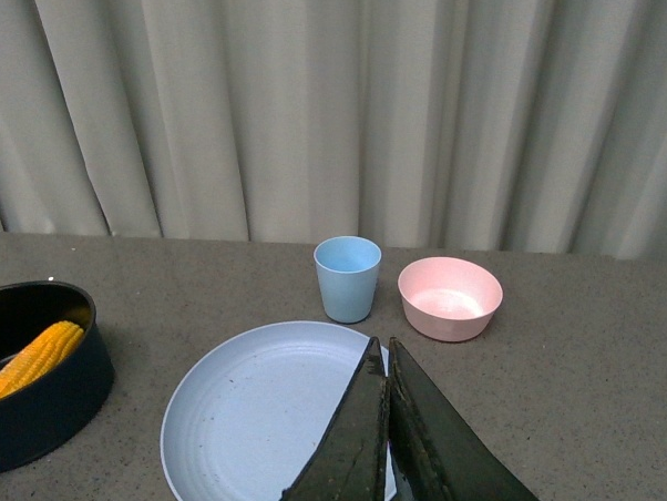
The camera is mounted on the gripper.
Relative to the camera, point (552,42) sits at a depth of 553 mm.
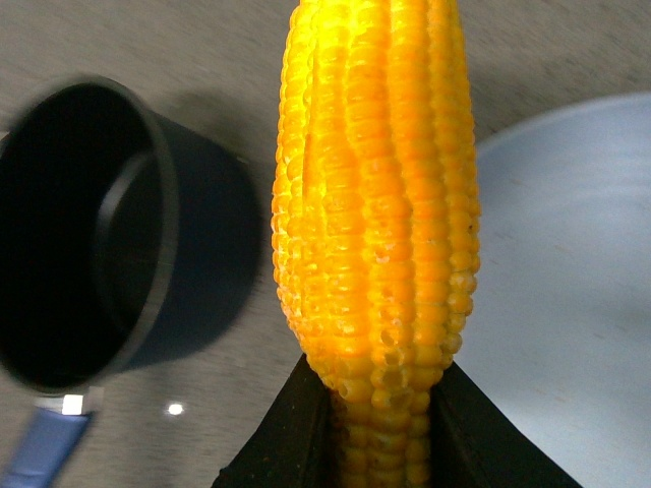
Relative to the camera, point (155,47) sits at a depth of 311 mm.
